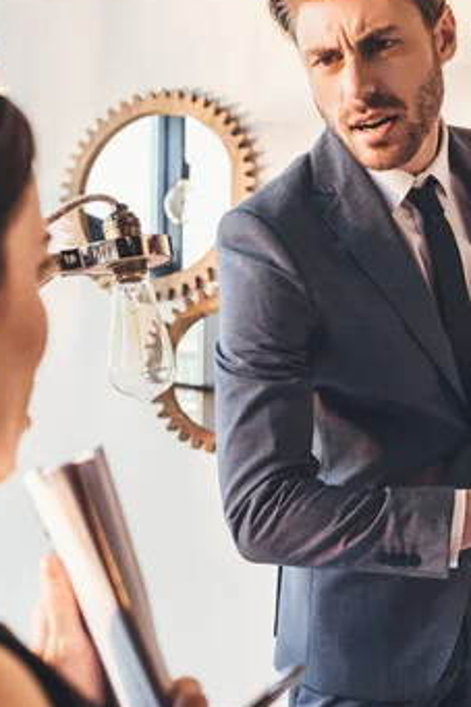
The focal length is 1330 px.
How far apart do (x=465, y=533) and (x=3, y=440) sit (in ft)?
3.15

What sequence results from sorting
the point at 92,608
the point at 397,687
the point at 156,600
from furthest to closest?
the point at 156,600 > the point at 397,687 > the point at 92,608

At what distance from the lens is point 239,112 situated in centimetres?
405

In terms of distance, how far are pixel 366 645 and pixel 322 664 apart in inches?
2.5

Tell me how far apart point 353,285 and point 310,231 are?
102mm

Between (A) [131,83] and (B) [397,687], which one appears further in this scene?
(A) [131,83]

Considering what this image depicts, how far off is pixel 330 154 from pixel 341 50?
15 centimetres

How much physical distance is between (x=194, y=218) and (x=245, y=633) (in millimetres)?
1249

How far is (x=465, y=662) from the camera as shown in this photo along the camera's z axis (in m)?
1.66

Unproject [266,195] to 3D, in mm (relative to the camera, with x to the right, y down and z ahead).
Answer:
(44, -221, 1881)

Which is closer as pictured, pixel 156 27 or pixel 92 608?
pixel 92 608

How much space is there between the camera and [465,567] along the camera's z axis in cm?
168

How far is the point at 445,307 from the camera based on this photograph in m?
1.82

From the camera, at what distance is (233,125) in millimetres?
4013

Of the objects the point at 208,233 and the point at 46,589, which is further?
the point at 208,233

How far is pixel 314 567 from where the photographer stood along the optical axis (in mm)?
1713

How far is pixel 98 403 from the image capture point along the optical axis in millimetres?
4134

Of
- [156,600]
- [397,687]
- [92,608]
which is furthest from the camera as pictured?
[156,600]

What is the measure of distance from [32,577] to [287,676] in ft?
11.3

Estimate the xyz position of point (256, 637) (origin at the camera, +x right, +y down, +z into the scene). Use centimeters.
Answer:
(6, 83, 385)

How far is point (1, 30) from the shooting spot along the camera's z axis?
4.42 meters

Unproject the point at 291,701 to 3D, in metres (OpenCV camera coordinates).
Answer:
(0.07, 0.46, 1.73)

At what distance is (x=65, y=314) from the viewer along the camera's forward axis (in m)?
4.21
